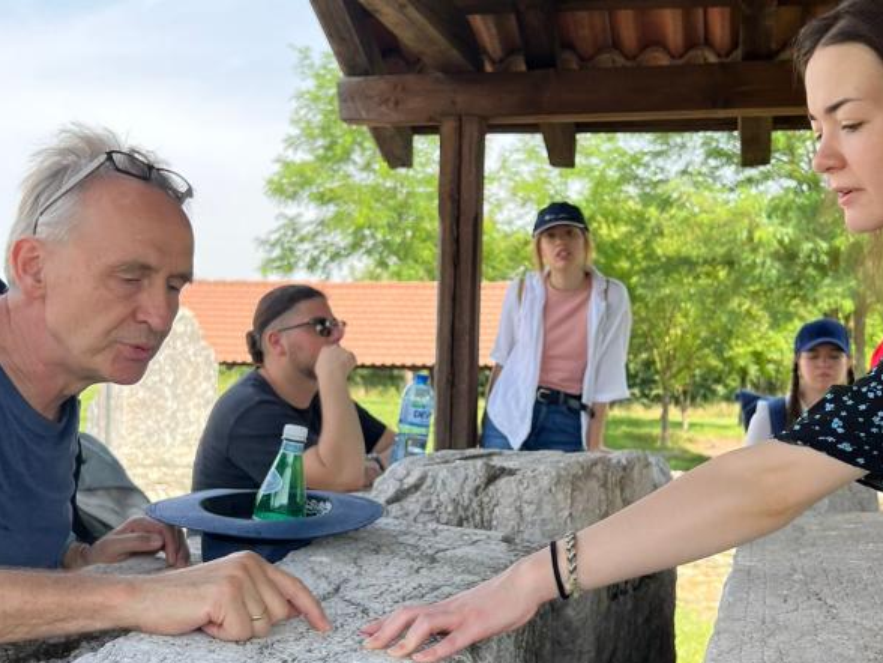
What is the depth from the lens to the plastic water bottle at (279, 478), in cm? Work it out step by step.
Opposite edges: (287, 424), (285, 519)
Physical span parallel to the image plane ~ 20.7 cm
Apparent span = sqrt((287 - 285)**2 + (519 - 424)**2) = 95 px
Focal length ~ 1090 px
Depth = focal length * physical span / apparent span = 1090 * 20.7 / 95 = 237.5 cm
